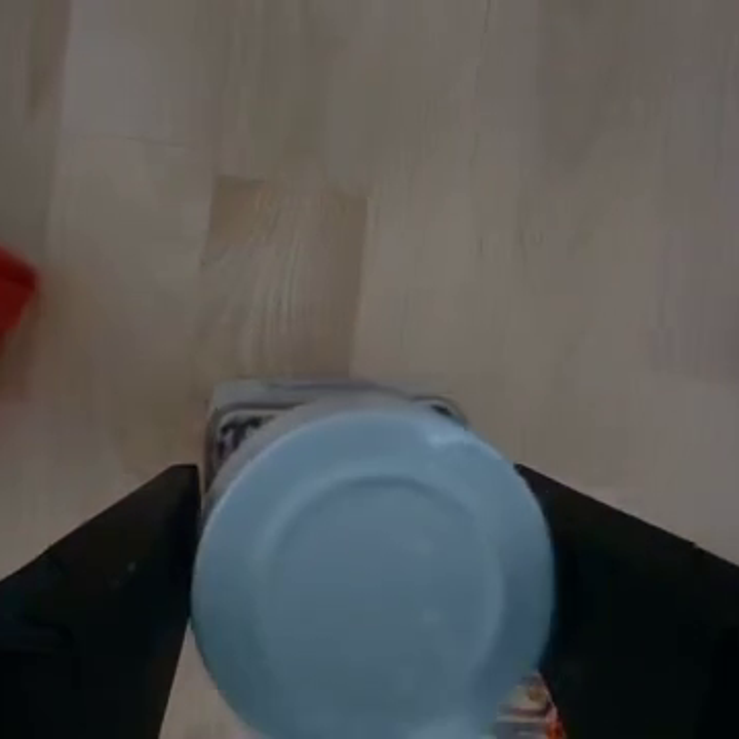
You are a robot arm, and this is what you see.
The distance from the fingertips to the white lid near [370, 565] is 3 cm.
